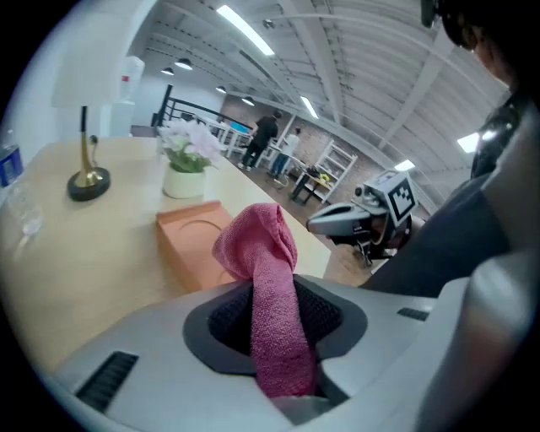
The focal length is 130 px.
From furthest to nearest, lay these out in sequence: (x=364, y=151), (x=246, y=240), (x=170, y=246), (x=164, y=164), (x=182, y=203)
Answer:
(x=364, y=151) → (x=164, y=164) → (x=182, y=203) → (x=170, y=246) → (x=246, y=240)

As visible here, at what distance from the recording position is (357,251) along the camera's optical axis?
2678 millimetres

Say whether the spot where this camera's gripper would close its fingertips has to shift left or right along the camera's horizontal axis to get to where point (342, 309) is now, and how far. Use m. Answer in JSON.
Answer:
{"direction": "right", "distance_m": 0.029}

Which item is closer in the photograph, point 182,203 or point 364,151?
point 182,203

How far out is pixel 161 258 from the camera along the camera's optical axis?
0.613 ft

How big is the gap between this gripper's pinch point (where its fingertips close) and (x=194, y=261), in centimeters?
12.4

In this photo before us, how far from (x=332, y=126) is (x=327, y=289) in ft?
17.819

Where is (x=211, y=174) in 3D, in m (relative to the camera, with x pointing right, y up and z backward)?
(-0.261, 0.173, -0.513)

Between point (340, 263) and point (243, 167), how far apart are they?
9.897 ft

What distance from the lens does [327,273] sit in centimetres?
157.2

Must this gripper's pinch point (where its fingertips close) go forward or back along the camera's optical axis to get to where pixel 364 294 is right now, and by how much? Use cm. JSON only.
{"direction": "back", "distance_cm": 4.9}

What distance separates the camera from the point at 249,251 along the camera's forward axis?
0.106 meters

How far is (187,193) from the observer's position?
326mm

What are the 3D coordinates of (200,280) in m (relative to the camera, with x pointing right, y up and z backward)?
(-0.092, -0.086, -0.142)

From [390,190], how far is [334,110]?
14.353 ft

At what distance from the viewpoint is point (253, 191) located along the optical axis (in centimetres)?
58.2

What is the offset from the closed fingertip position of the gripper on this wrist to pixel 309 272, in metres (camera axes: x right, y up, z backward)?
(0.106, -0.124, -0.251)

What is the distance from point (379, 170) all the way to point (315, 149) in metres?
2.440

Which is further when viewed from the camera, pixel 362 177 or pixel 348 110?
pixel 362 177

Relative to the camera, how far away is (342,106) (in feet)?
8.853

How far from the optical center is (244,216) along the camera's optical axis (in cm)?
11.2

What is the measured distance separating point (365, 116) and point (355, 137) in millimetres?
1276

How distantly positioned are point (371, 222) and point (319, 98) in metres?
4.746

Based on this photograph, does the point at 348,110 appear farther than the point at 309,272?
Yes

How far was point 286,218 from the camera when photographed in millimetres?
542

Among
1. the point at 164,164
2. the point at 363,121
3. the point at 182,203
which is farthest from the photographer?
the point at 363,121

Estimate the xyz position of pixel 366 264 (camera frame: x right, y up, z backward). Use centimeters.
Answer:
(217.3, -116.2, -242.2)
